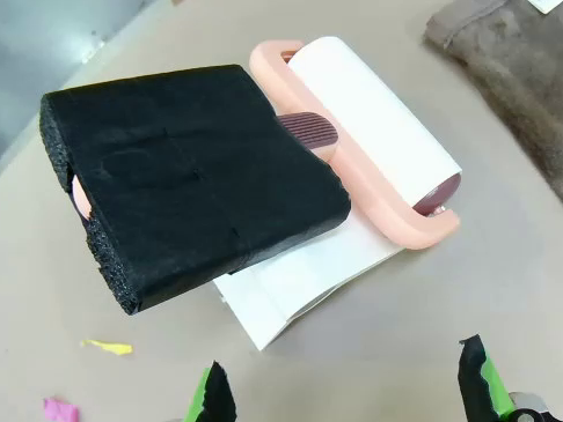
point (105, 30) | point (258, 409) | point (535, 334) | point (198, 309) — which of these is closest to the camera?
point (535, 334)

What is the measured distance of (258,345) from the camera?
0.236 meters

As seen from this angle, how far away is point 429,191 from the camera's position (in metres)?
0.176

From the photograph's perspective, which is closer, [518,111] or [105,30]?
[518,111]

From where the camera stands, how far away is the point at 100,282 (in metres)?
0.277

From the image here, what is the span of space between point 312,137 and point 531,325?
165 millimetres

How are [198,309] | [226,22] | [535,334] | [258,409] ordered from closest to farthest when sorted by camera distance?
[535,334]
[258,409]
[198,309]
[226,22]

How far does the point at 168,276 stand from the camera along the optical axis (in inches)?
4.02

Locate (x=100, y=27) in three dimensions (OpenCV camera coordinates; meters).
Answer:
(-0.799, -0.811, 1.604)

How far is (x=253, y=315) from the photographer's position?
0.733 ft

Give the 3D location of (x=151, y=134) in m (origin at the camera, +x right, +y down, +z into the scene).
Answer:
(-0.041, -0.024, 0.127)

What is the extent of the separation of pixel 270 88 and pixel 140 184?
0.340ft

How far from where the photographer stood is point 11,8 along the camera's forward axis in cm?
167.6

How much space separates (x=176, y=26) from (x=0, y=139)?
184.2 cm

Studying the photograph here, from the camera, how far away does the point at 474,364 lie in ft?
0.361

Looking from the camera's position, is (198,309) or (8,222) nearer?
(198,309)

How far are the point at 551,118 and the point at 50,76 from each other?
194.7cm

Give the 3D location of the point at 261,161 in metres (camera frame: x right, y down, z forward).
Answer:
(-0.007, -0.017, 0.141)

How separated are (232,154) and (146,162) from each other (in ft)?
0.098

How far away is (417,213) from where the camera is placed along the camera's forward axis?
17.6 centimetres

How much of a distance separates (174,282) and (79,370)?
8.94 inches

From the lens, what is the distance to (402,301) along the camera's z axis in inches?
8.87

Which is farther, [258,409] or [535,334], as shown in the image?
[258,409]
